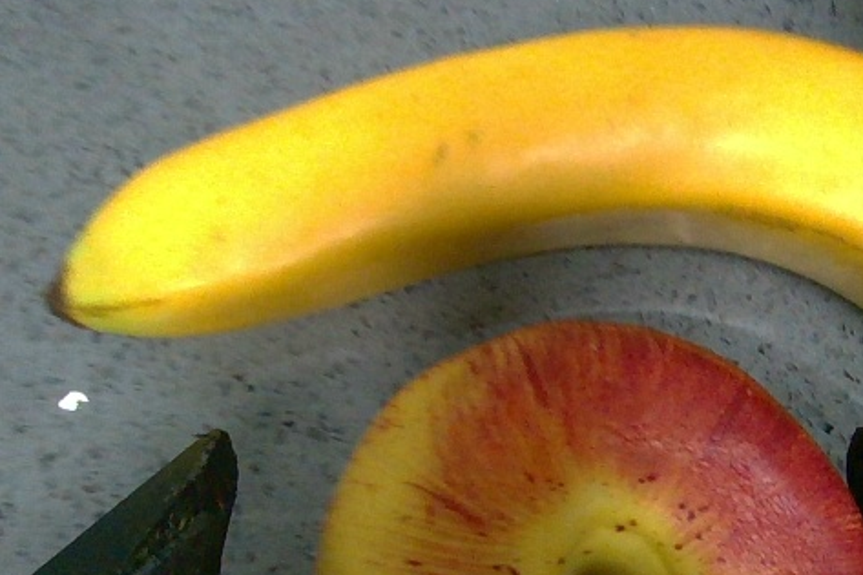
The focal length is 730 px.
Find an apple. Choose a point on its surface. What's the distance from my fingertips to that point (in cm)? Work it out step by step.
Where the fingertips would meet: pixel (526, 443), depth ≈ 10.2 cm
Apple: pixel (582, 521), depth ≈ 7.3 cm
Forward = object depth - fingertip depth = 7.3 - 10.2 = -2.9 cm
Right of the fingertips ≈ 0.3 cm
Down from the fingertips ≈ 0.2 cm
Total distance = √(forward² + right² + down²) = √((-2.9)² + 0.3² + 0.2²) = 2.9 cm
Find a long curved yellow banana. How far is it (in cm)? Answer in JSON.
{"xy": [805, 156], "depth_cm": 11.4}
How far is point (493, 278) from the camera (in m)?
0.15
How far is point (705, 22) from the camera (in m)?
0.17
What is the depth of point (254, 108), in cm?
16.6
